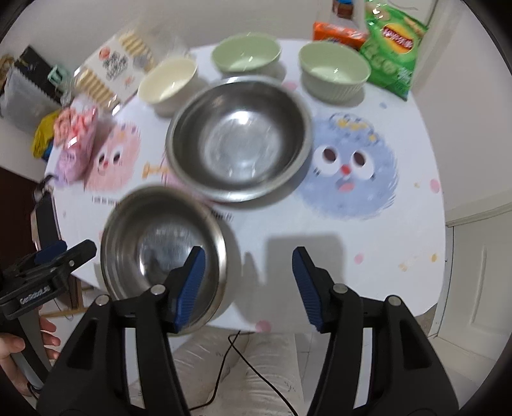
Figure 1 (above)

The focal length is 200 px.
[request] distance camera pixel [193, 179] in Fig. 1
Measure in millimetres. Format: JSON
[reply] {"estimate_mm": 221}
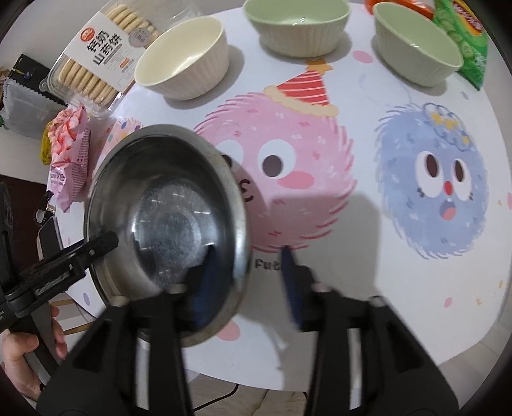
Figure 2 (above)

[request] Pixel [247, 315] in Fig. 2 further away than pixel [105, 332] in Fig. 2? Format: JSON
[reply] {"estimate": true}
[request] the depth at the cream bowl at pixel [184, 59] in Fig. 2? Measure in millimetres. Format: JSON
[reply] {"estimate_mm": 209}
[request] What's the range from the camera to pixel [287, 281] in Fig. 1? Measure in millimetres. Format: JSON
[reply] {"estimate_mm": 223}
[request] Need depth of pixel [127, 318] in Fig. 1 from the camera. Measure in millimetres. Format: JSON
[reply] {"estimate_mm": 60}
